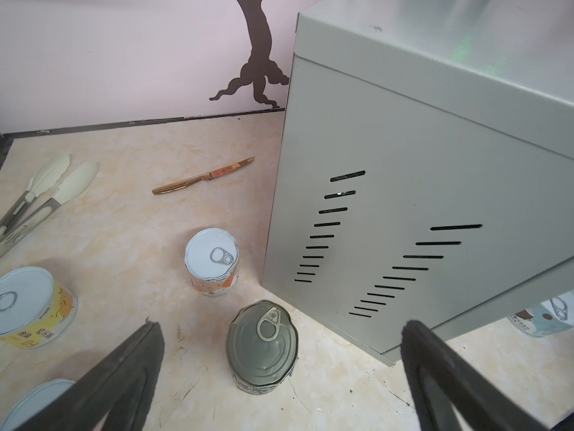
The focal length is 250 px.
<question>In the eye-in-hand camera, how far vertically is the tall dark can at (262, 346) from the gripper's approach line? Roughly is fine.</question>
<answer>Down 15 centimetres.</answer>
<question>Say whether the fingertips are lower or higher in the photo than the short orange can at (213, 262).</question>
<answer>Lower.</answer>
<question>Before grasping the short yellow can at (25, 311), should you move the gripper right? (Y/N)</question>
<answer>N.</answer>
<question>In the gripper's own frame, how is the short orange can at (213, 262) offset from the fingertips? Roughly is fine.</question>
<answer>Left 9 centimetres; down 15 centimetres; forward 21 centimetres.</answer>
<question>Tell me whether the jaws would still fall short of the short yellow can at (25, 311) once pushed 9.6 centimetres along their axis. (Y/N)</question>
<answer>Y.</answer>
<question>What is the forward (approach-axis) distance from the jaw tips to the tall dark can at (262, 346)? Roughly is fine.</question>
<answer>10 centimetres.</answer>
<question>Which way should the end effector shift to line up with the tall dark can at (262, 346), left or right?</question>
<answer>Left.</answer>
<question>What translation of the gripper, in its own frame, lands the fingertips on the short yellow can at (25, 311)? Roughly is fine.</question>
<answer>Left 29 centimetres; down 15 centimetres; forward 14 centimetres.</answer>
